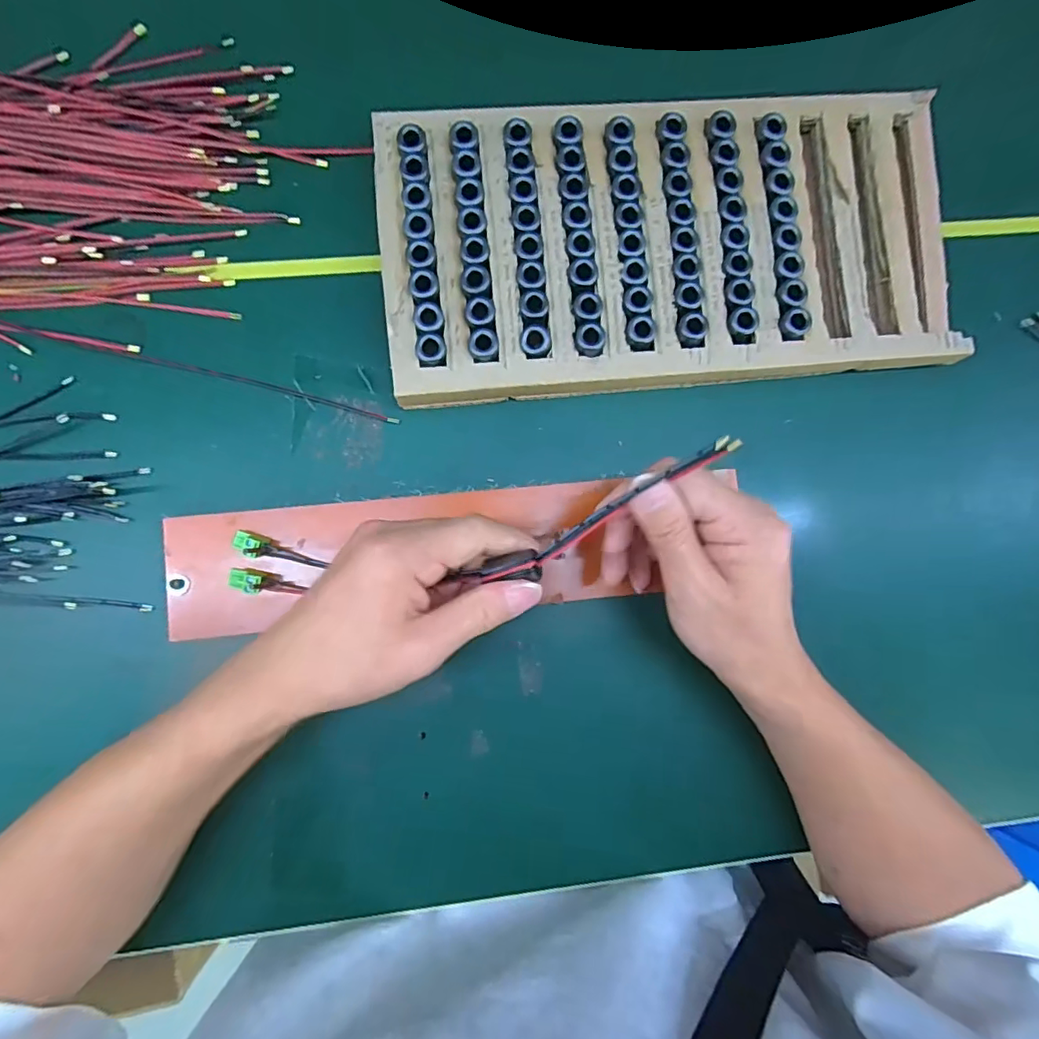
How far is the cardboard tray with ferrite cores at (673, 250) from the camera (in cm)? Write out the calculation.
Edges: (378, 258), (942, 212)
True size ≈ 35.5 cm
Apparent size = sqrt((942 - 378)^2 + (258 - 212)^2) = 566 px
Focal length ≈ 540 px
Distance = focal length * true size / apparent size = 540 * 35.5 / 566 = 33.9 cm
